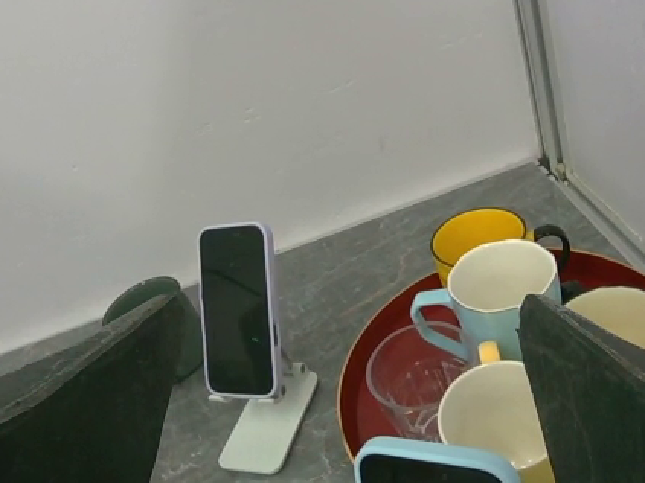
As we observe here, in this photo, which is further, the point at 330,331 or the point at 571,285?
the point at 330,331

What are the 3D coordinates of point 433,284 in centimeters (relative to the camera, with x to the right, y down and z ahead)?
(11.5, 4.4, 61.0)

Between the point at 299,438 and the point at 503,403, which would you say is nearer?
the point at 503,403

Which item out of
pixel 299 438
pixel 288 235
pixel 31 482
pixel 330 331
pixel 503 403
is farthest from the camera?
pixel 288 235

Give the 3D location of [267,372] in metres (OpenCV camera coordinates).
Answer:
(-0.046, 0.110, 0.510)

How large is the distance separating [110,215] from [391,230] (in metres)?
0.37

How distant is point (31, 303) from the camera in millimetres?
849

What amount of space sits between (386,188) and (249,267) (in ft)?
1.13

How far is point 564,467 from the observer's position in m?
0.12

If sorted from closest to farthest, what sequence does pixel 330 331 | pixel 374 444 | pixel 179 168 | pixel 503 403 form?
1. pixel 374 444
2. pixel 503 403
3. pixel 330 331
4. pixel 179 168

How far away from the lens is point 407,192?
0.81m

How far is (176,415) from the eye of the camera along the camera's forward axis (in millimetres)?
625

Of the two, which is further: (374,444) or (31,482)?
(374,444)

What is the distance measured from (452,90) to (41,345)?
2.125ft

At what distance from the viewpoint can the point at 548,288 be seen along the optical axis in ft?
1.36

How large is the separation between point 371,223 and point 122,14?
385 mm

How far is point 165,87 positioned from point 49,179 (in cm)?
19.2

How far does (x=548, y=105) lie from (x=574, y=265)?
0.27 meters

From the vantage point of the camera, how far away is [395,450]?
0.26 metres

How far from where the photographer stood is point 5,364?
830 millimetres

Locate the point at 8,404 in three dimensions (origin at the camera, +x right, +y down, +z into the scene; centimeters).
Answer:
(-4.3, 2.3, 8.5)

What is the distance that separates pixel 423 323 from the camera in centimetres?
47.0

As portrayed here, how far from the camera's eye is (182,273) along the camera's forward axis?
2.781 ft
